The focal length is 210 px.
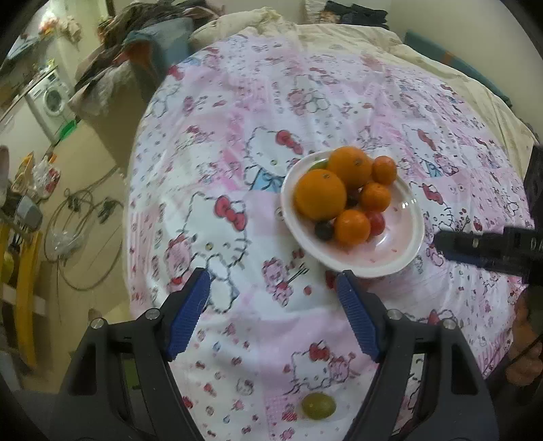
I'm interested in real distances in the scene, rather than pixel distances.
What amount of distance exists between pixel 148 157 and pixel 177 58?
278mm

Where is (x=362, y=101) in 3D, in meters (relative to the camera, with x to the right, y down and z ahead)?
(0.205, -0.265, 0.391)

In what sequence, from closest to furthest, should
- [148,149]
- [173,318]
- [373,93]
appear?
[173,318] → [148,149] → [373,93]

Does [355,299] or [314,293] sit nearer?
[355,299]

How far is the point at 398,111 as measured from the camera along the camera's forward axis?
0.383 metres

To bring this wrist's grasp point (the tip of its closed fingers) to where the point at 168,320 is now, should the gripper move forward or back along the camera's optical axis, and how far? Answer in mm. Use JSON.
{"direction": "back", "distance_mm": 63}

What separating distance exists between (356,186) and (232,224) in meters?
0.168

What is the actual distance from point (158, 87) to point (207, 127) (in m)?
0.173

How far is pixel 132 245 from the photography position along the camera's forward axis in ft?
0.852

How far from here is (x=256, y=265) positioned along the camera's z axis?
218 mm

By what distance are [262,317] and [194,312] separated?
0.118m

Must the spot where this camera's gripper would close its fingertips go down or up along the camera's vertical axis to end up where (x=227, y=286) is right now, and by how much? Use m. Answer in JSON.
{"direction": "down", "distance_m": 0.034}

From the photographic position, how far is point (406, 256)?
0.683 feet

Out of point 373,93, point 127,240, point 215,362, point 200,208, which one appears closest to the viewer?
point 215,362

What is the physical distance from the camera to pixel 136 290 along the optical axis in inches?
9.12

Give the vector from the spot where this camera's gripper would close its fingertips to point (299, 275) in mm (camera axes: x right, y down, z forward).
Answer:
(29, 28, 90)

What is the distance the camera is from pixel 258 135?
321 millimetres

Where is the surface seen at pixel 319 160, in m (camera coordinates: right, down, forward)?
(0.067, -0.083, 0.290)

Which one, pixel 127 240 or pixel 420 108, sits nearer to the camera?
pixel 127 240

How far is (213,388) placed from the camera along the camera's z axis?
14.2cm

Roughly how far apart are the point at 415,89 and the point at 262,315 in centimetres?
74.4

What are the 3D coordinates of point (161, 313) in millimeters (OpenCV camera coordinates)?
(-46, 39, 71)

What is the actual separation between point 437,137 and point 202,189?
49.9 centimetres

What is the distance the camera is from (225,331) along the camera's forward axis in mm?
174

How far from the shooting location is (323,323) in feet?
0.631

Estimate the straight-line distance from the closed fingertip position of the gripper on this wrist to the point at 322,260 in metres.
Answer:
0.088

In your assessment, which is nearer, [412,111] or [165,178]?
[165,178]
